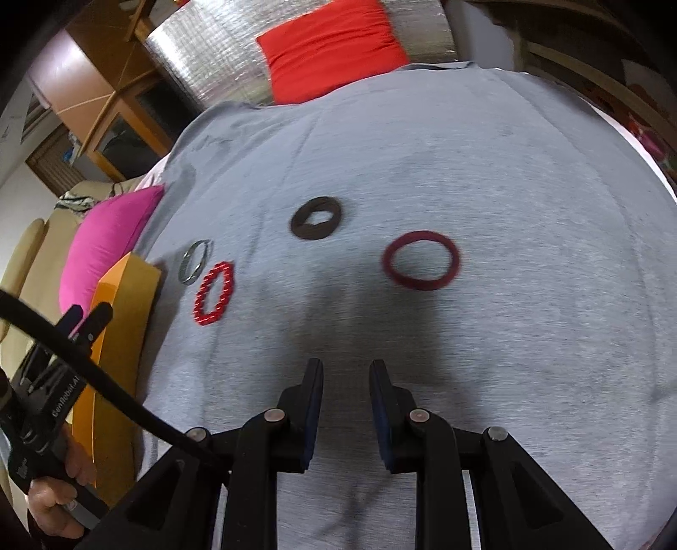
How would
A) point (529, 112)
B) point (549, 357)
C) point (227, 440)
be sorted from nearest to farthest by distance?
point (227, 440) → point (549, 357) → point (529, 112)

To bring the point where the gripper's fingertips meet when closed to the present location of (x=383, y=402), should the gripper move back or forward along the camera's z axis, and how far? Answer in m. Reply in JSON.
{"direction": "back", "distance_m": 0.041}

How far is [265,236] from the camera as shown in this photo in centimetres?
23.6

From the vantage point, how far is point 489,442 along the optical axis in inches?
2.40

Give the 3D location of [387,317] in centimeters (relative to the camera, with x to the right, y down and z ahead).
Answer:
(2.7, 1.2, 15.2)

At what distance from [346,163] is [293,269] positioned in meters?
0.13

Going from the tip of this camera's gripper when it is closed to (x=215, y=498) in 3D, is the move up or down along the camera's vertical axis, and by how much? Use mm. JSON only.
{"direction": "down", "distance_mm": 18}

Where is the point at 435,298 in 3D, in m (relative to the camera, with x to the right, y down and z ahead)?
(0.055, 0.001, 0.147)

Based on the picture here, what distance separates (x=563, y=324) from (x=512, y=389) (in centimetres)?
5.0

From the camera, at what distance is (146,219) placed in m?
0.42

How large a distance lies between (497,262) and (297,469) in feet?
0.50

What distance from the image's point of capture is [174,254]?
333 millimetres

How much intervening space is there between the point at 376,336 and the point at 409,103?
33.0cm

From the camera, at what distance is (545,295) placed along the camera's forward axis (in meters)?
0.12

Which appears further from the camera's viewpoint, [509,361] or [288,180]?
[288,180]

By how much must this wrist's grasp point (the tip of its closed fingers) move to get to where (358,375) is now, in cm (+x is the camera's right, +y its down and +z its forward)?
(0.8, 0.8, 1.3)

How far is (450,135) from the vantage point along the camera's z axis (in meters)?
0.21

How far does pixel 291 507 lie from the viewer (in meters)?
0.11

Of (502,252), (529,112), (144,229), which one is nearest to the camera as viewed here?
(502,252)

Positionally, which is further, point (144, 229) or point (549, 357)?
point (144, 229)

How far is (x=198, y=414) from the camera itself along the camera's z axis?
6.83 inches

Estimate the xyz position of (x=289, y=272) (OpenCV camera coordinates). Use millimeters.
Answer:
(-41, -19, 200)

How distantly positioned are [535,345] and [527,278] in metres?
0.04

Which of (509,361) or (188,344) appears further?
(188,344)

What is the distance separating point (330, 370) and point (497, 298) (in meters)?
0.11

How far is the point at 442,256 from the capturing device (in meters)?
0.16

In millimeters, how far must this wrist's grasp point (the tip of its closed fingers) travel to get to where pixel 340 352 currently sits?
24
